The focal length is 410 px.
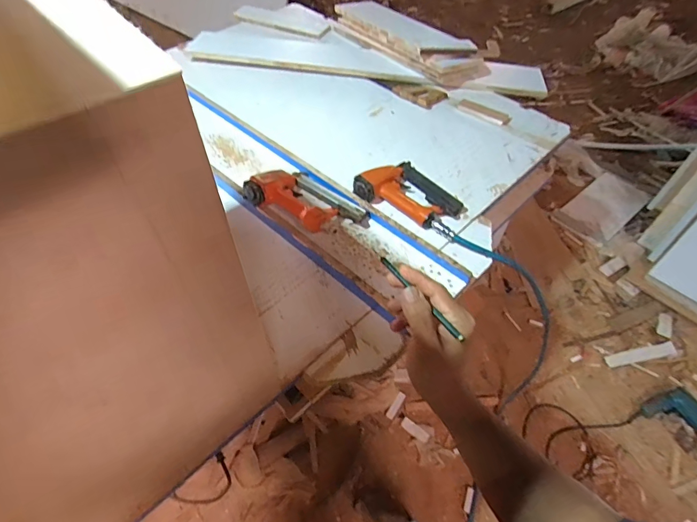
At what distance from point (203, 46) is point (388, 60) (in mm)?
641

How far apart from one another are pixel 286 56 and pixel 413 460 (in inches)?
58.29

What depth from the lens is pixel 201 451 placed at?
59.6 cm

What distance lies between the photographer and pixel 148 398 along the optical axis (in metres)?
0.441

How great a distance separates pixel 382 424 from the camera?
4.445ft

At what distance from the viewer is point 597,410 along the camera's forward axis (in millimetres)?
1396

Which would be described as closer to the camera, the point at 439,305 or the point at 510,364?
the point at 439,305

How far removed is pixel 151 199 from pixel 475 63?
3.862 feet

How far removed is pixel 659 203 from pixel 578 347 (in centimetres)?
91.9

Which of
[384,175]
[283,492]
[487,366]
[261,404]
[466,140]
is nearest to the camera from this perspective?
[261,404]

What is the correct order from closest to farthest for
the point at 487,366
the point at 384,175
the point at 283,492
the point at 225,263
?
1. the point at 225,263
2. the point at 384,175
3. the point at 283,492
4. the point at 487,366

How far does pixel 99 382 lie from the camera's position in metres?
0.384

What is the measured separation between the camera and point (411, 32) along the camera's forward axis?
4.095ft

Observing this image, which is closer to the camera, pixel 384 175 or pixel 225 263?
pixel 225 263

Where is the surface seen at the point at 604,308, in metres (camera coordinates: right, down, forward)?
(1.018, 0.190, 1.636)

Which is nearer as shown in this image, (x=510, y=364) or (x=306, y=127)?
(x=306, y=127)

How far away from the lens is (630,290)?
5.445ft

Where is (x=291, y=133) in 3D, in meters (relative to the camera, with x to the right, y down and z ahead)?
(-0.169, -0.374, 1.198)

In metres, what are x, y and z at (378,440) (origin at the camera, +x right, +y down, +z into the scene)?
(0.099, 0.591, 1.346)

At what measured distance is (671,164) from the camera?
2.039m

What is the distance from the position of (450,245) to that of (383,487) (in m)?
0.871

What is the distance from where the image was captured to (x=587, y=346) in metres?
1.536

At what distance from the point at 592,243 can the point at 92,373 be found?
1.938m
